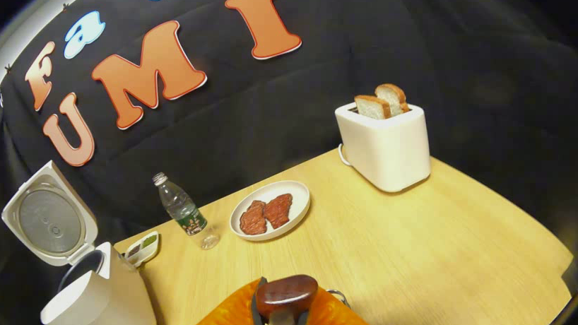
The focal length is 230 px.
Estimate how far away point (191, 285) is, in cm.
38.9
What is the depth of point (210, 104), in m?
0.630
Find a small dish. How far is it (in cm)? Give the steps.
Location: (286, 186)
Edge pixels: (232, 231), (309, 192)
Span in pixels = √((309 − 232)² + (231 − 192)²) = 86 px
Actual span ≈ 19.9 cm
Distance from the camera = focal length × actual span / span in pixels = 230 × 19.9 / 86 = 53.2 cm
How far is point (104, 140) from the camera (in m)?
0.618
